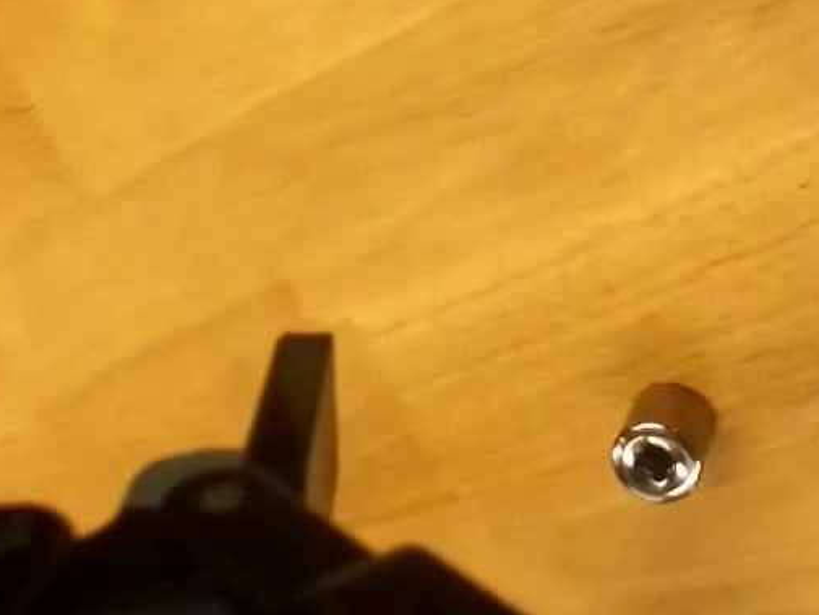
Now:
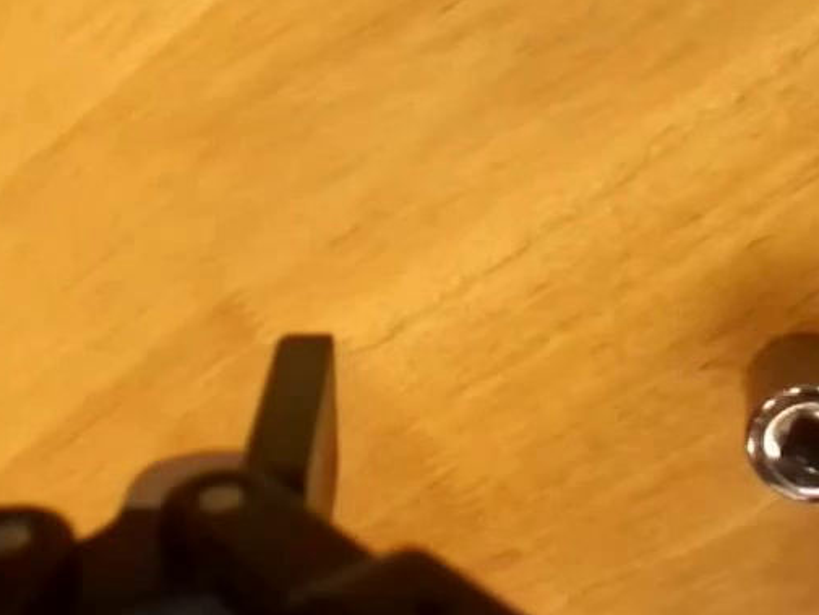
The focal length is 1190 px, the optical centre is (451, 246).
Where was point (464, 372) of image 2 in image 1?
[441, 364]
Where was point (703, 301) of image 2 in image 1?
[610, 347]
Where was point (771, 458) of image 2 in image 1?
[627, 467]
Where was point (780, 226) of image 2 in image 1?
[670, 307]
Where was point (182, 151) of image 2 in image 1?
[268, 174]
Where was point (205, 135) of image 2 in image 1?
[286, 166]
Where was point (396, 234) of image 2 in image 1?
[407, 260]
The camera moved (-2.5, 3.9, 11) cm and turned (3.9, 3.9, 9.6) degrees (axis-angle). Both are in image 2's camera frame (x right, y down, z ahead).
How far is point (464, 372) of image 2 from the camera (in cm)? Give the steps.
Match in image 1: (441, 364)
Lens distortion: small
Without the rotation = (441, 364) rotated by (-3.9, -3.9, -9.6) degrees = (387, 453)
Shift in y = 453 - 372 = 81 px
Pixels from centre = 453 - 246 = 207 px
Depth = (focal length * move down - pixels from centre * move ahead) / shift = (1190 * 3.9 - 207 * 11) / 81 = (4641 - 2277) / 81 = 2364 / 81 = 29.2 cm
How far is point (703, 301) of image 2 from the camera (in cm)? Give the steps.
Match in image 1: (610, 347)
Lens distortion: small
Without the rotation = (610, 347) rotated by (-3.9, -3.9, -9.6) degrees = (551, 407)
Shift in x = 551 - 703 = -152 px
Pixels from centre = 551 - 451 = 100 px
Depth = (focal length * move right - pixels from centre * move ahead) / shift = (1190 * (-2.5) - 100 * 11) / (-152) = (-2975 - 1100) / (-152) = -4075 / (-152) = 26.8 cm
